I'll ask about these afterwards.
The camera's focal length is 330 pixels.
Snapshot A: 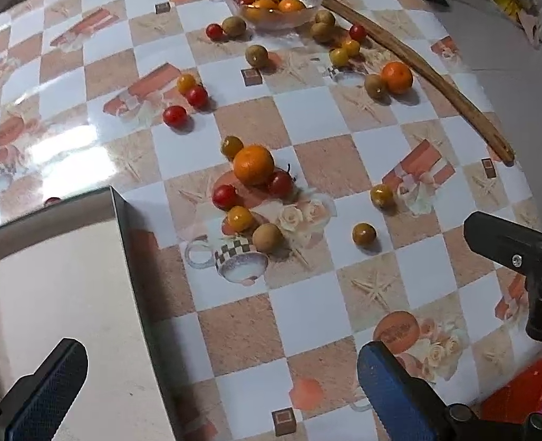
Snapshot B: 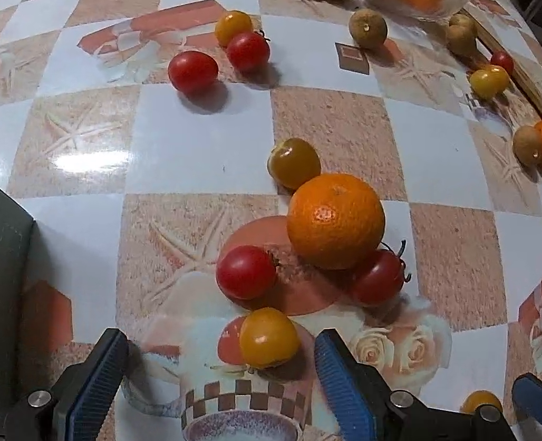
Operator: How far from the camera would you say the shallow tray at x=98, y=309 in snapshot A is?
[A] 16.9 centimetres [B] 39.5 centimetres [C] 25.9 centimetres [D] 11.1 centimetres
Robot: [C] 25.9 centimetres
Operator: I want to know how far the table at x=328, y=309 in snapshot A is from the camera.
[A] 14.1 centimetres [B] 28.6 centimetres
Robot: [B] 28.6 centimetres
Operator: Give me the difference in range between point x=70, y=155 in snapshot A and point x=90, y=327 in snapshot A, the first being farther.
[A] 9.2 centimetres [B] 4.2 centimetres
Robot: [B] 4.2 centimetres
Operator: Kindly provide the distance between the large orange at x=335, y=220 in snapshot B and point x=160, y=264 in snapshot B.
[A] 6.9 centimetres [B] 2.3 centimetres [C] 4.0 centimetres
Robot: [A] 6.9 centimetres
